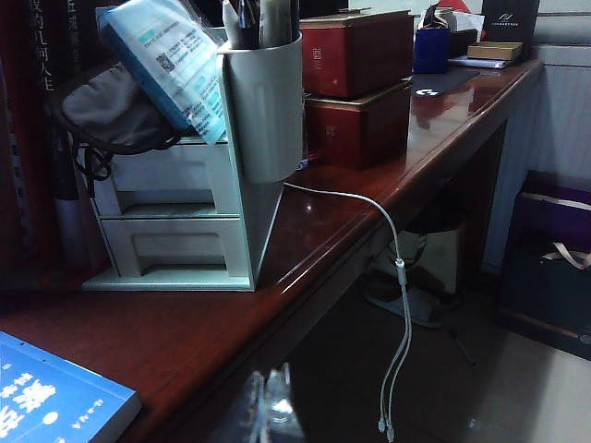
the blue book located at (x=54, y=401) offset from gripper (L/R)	Left 141 mm
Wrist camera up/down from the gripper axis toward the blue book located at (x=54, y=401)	Down
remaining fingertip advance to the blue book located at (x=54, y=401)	93 mm
